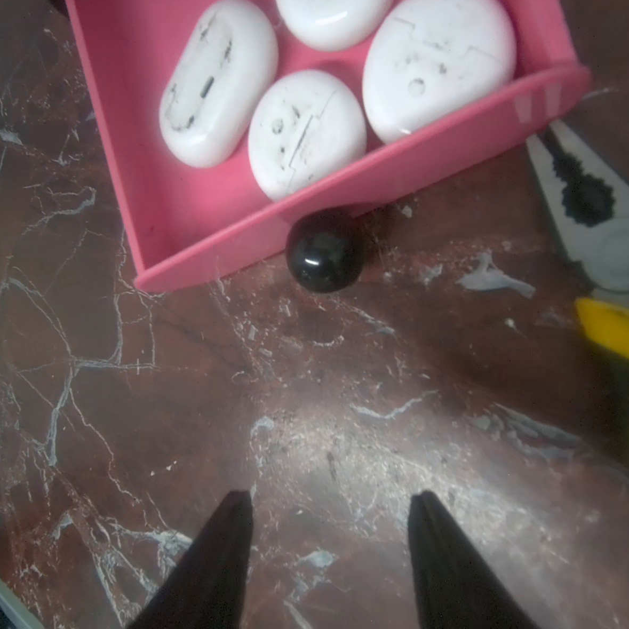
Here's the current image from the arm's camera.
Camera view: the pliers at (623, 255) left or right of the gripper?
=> right
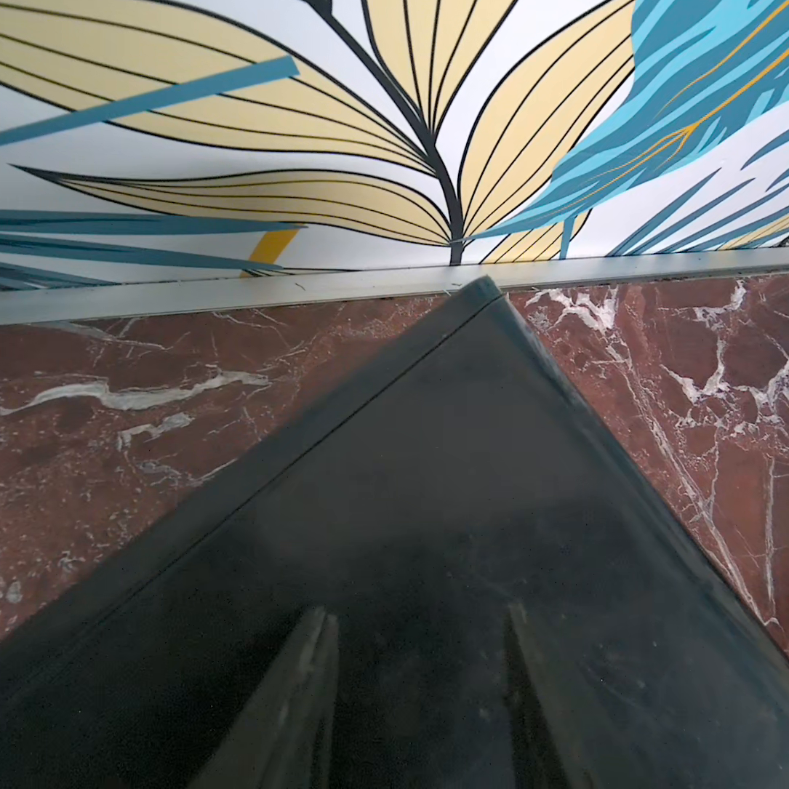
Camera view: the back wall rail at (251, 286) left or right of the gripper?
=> left
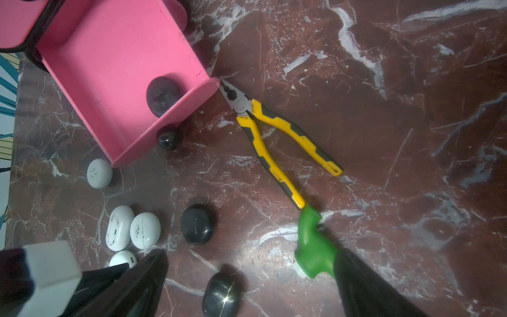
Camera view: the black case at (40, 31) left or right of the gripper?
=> left
